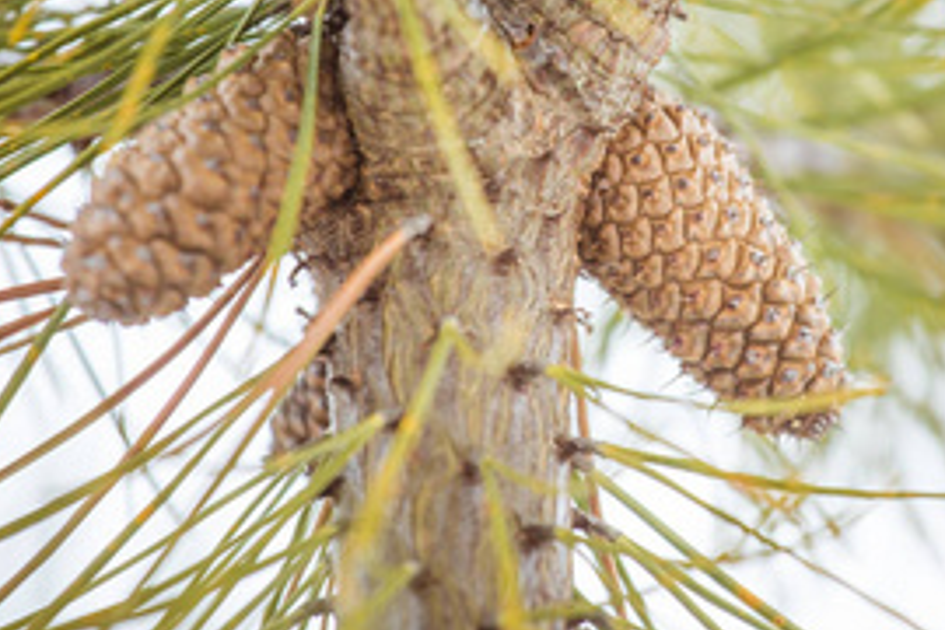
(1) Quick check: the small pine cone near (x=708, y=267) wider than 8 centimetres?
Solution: no
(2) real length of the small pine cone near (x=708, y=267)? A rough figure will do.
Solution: 7 centimetres
